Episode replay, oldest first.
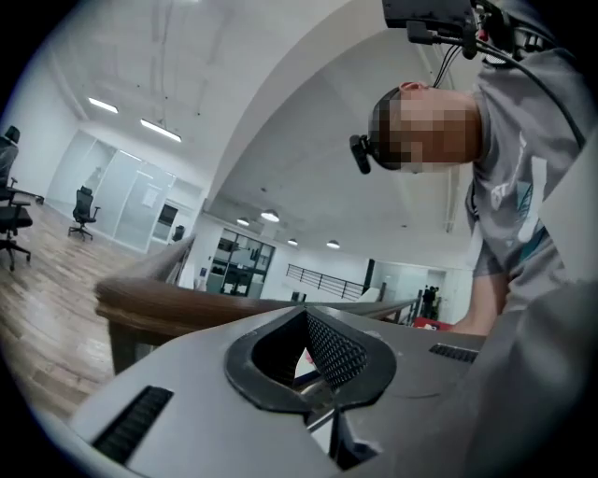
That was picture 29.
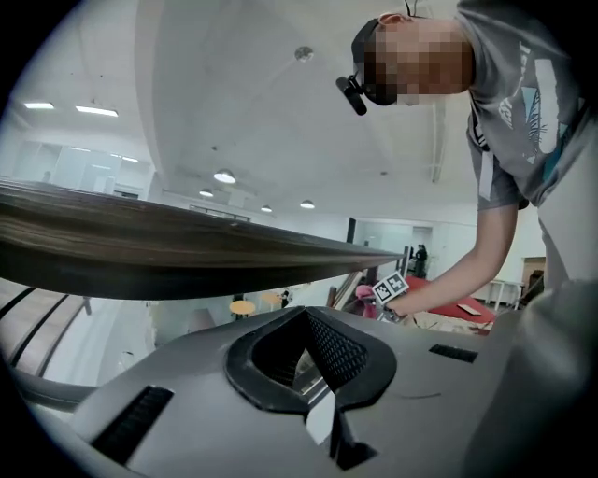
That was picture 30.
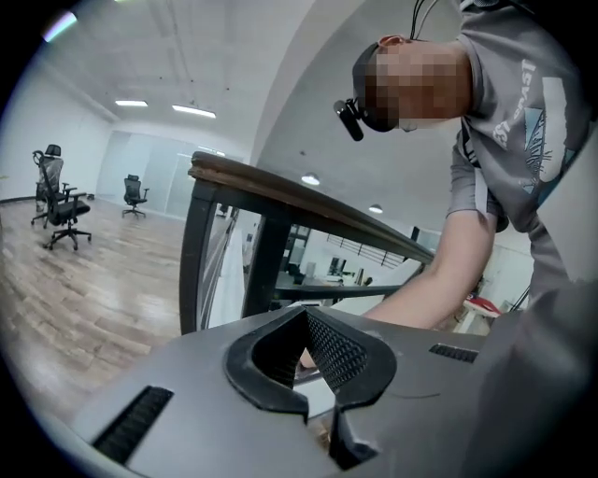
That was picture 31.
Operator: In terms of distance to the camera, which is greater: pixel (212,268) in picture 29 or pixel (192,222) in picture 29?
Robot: pixel (212,268) in picture 29
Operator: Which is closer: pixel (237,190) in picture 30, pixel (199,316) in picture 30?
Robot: pixel (199,316) in picture 30
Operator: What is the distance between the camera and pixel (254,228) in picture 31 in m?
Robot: 8.25
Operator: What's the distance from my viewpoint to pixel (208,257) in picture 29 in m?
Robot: 6.95
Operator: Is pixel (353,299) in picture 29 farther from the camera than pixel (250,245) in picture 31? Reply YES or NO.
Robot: NO
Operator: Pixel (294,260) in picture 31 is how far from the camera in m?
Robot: 10.24
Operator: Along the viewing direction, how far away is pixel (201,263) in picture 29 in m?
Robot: 6.69
